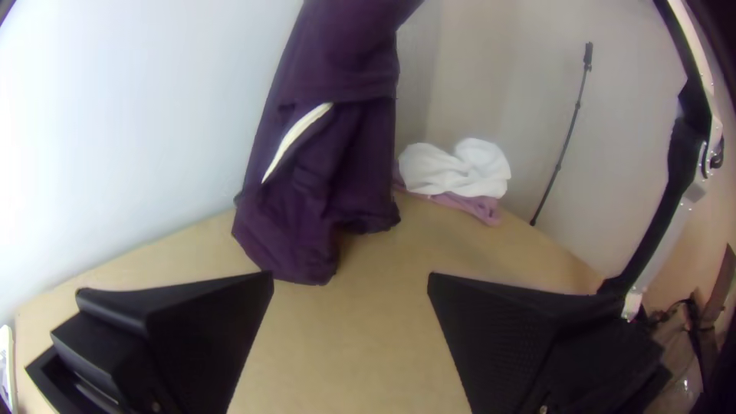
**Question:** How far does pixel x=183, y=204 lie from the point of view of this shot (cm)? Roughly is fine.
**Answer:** 55

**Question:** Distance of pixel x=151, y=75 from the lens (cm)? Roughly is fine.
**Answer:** 36

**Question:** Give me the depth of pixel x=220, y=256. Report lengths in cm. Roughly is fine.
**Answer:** 42

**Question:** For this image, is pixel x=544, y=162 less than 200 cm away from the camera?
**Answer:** yes

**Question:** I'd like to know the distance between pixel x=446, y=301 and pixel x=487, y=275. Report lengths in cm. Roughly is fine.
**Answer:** 41

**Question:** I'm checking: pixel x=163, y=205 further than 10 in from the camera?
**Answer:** yes

